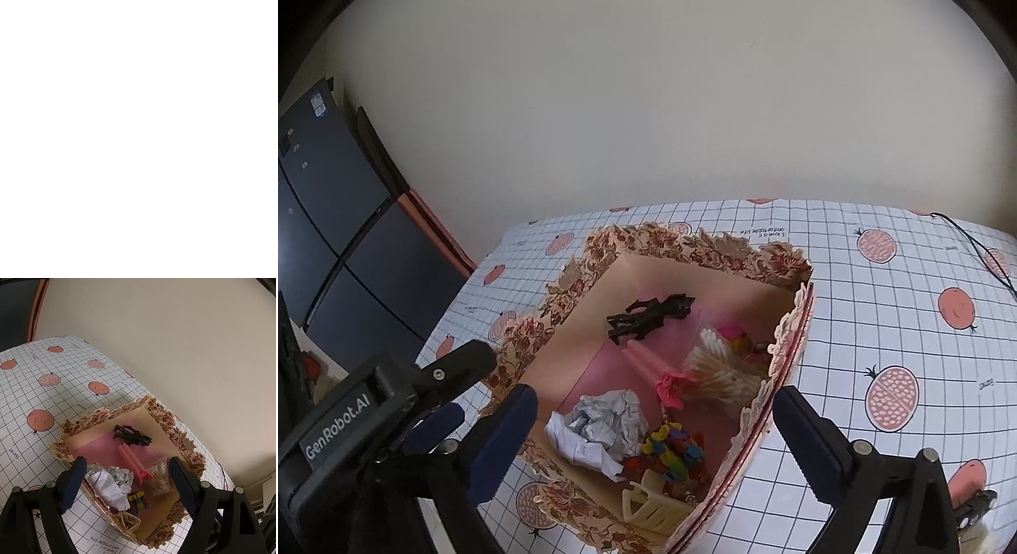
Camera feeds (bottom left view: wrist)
What's the distance to the pink clip at (132, 460) from the camera position?

276 millimetres

I want to know how far point (216, 399) is from the camera.

458 millimetres

How far back from the lens is point (165, 452)?

336 millimetres

